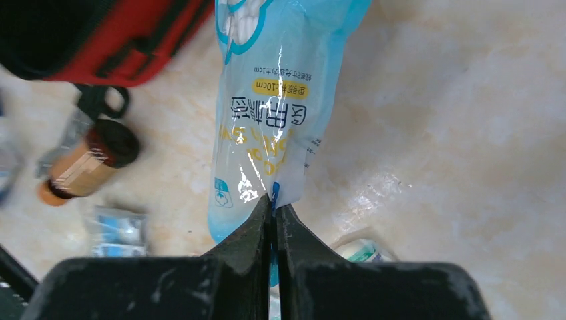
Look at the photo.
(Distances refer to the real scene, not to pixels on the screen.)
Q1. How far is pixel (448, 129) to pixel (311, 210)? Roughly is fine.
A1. 121 mm

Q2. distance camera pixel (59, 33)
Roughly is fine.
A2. 227 mm

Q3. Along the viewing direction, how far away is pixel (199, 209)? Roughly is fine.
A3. 268 mm

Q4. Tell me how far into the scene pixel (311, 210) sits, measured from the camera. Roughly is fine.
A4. 244 mm

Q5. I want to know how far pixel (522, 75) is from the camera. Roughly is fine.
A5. 191 mm

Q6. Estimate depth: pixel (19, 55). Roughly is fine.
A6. 182 mm

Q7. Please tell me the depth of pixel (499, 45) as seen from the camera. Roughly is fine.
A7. 190 mm

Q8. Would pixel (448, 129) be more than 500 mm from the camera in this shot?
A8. no

